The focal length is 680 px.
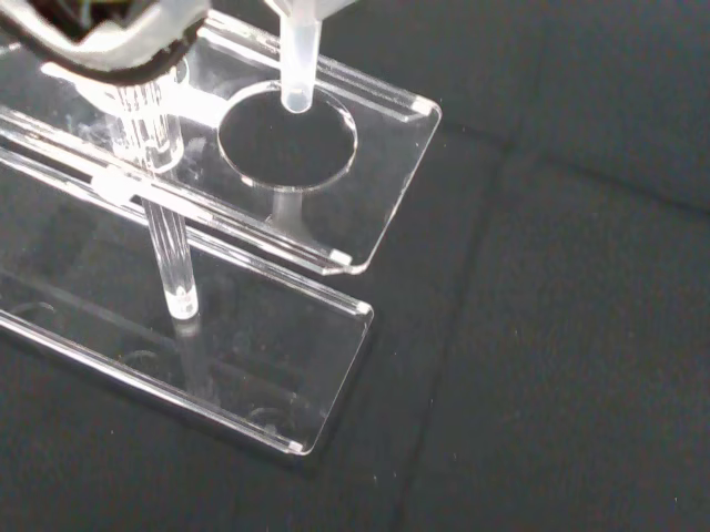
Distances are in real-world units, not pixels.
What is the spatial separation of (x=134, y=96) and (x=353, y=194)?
2.98 inches

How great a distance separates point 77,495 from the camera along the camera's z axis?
33.6 cm

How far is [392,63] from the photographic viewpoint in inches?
20.21

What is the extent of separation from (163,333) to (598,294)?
10.62 inches

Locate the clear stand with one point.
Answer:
(376,166)

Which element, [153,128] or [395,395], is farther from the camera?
[395,395]

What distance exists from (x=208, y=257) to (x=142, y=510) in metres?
0.146

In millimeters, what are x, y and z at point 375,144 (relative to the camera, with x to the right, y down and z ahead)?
(6, -42, 230)

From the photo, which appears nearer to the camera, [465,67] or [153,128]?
[153,128]

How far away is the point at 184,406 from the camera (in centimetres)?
36.5

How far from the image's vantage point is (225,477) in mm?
350

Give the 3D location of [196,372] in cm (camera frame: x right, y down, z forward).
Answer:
(-8.9, 5.9, 37.4)

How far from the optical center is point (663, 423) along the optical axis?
399mm

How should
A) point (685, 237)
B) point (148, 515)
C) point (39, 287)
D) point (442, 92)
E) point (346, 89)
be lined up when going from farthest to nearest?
point (442, 92) > point (685, 237) > point (39, 287) > point (148, 515) > point (346, 89)

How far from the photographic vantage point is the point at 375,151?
228 millimetres

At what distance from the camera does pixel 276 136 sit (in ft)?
0.741

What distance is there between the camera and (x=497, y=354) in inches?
15.97

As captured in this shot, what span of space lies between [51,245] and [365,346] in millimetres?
193
